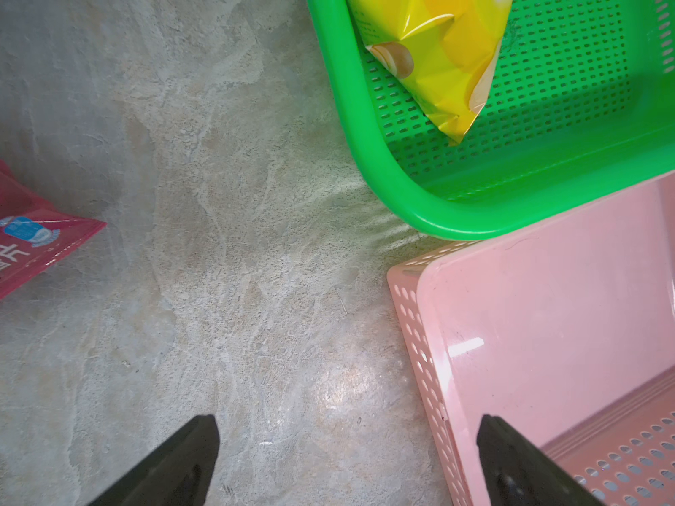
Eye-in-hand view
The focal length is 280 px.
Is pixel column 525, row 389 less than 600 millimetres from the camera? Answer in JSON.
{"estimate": true}
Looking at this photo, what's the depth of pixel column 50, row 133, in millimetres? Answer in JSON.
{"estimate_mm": 186}
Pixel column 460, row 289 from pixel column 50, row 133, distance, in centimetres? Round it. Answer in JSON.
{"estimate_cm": 30}
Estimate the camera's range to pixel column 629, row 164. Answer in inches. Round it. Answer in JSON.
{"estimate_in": 6}
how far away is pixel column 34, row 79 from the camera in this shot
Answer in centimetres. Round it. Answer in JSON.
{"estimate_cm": 18}
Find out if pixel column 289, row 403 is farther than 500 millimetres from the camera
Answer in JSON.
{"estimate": false}
